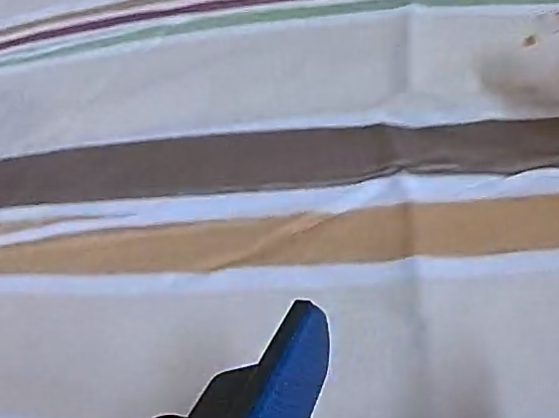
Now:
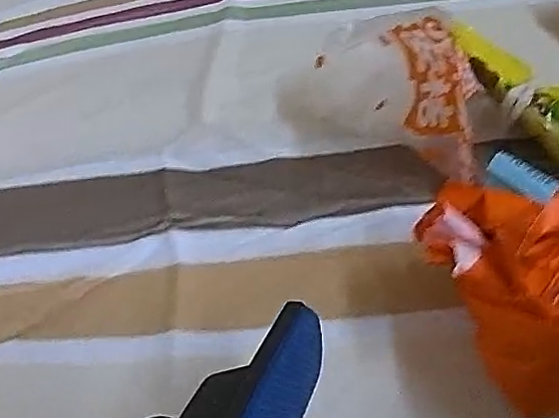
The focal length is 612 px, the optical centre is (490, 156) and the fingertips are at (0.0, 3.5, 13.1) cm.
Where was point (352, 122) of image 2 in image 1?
out of view
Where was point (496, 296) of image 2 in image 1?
out of view
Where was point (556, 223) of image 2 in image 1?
out of view
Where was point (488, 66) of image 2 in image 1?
out of view
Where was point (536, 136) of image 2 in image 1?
out of view
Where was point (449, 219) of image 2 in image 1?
out of view
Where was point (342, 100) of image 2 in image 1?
[549, 73]
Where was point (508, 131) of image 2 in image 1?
out of view
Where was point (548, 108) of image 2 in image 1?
out of view
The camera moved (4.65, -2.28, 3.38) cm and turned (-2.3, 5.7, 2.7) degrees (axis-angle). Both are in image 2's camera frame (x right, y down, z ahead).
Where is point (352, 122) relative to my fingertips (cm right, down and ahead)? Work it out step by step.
In image 1: out of view, so can't triangulate
Depth by eye ≈ 19.7 cm
Right of the camera = (x − centre x) × depth ÷ focal length = (352 − 490) × 19.7 ÷ 612 = -4.4 cm
Down from the camera = (y − centre y) × depth ÷ focal length = (122 − 156) × 19.7 ÷ 612 = -1.1 cm
From the fingertips = (right, down, depth) − fingertips = (-4.4, -1.1, 19.7) − (0.0, 3.5, 13.1) = (-4.4, -4.6, 6.6) cm
Between the fingers? no
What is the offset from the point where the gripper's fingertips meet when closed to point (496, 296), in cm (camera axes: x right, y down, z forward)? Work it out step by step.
In image 1: out of view, so can't triangulate
Depth by eye ≈ 12.9 cm
Right of the camera = (x − centre x) × depth ÷ focal length = (496 − 490) × 12.9 ÷ 612 = 0.1 cm
Down from the camera = (y − centre y) × depth ÷ focal length = (296 − 156) × 12.9 ÷ 612 = 3.0 cm
From the fingertips = (right, down, depth) − fingertips = (0.1, 3.0, 12.9) − (0.0, 3.5, 13.1) = (0.1, -0.5, -0.2) cm
Between the fingers? yes
